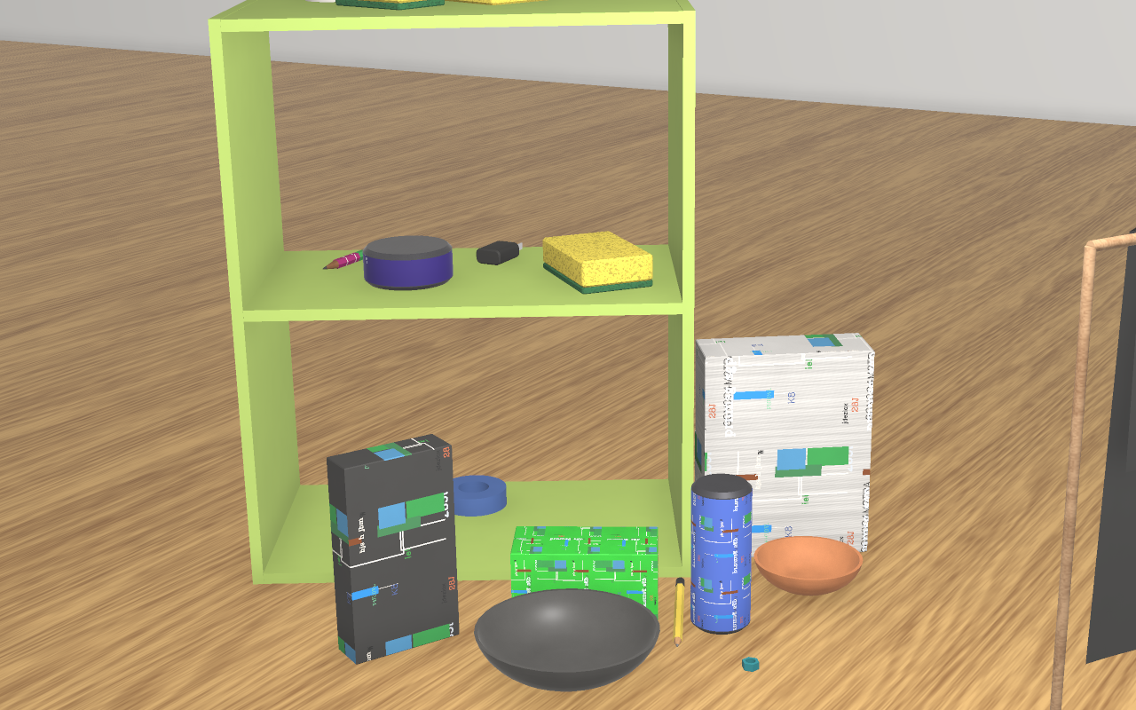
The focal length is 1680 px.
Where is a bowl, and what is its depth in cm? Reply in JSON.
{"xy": [567, 638], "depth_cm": 145.7}
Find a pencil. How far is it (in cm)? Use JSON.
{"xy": [345, 260], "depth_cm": 165.9}
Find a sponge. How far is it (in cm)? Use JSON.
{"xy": [597, 262], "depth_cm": 154.0}
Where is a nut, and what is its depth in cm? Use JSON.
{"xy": [750, 664], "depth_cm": 140.5}
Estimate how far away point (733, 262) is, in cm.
276.0
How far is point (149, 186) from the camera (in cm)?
346.2
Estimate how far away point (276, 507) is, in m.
1.663
